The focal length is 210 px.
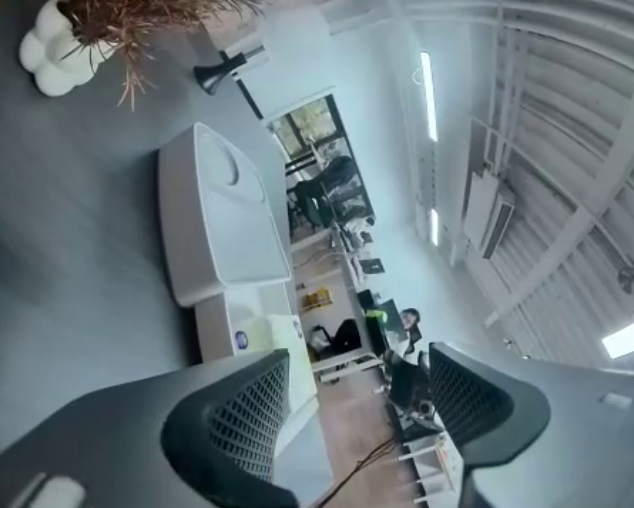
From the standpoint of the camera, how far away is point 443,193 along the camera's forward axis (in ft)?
11.136

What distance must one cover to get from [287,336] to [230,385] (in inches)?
9.17

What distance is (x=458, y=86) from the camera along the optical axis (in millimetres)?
1798

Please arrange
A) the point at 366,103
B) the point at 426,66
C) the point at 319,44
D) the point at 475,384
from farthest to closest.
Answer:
1. the point at 366,103
2. the point at 319,44
3. the point at 426,66
4. the point at 475,384

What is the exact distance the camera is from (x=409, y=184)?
4.212m

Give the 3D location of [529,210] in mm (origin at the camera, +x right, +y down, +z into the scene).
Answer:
(2384, -453, 1691)

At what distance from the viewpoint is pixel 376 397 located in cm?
298.4

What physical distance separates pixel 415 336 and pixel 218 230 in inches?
90.89

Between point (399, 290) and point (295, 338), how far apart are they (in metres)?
3.928

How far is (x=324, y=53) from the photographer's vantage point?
7.650ft

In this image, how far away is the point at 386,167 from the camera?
392.8 cm

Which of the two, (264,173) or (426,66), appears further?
(426,66)

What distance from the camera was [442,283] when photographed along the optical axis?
144.04 inches

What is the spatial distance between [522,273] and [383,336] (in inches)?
97.14

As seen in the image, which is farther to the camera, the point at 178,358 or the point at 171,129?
the point at 171,129

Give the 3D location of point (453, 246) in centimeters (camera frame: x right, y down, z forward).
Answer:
(255.5, -11.2, 352.7)

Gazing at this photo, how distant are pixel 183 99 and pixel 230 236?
369mm

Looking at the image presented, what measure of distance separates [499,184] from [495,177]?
0.106m

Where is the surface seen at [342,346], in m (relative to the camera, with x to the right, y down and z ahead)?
(0.228, 0.893, 2.006)

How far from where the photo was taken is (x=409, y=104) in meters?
2.587

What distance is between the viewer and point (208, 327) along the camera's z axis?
0.250m

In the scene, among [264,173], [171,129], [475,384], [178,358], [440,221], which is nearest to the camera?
[475,384]

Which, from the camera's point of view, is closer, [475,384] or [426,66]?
[475,384]
